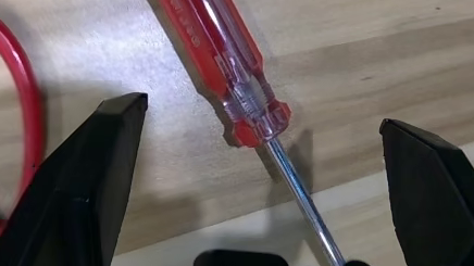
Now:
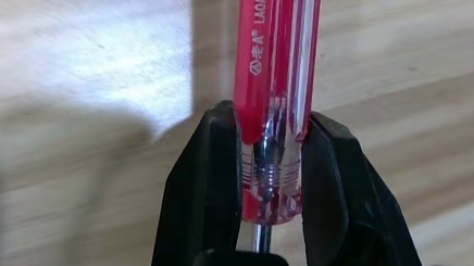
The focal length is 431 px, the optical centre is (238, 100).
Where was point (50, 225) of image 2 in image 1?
hidden
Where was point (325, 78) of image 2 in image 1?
[358, 10]
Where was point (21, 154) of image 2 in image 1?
[77, 62]
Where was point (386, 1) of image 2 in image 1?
out of view
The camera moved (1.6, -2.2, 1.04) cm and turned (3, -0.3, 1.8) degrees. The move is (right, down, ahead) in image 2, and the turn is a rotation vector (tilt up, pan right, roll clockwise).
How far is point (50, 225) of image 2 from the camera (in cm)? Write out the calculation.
In image 1: hidden, so can't triangulate
Estimated depth ≈ 14.6 cm
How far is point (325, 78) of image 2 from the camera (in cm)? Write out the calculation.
In image 1: (358, 10)
Lens distortion: small
With the camera's turn undone = (358, 10) rotated by (-3, 0.3, -1.8) degrees = (357, 29)
Disparity in y = 29 − 78 = -49 px
Pixels from centre = 29 − 100 = -71 px
Depth = (focal length × move down − pixels from centre × move ahead) ÷ disparity = (431 × (-2.2) − (-71) × 1.04) ÷ (-49) = (-948.2 − (-73.84)) ÷ (-49) = -874.36 ÷ (-49) = 17.8 cm
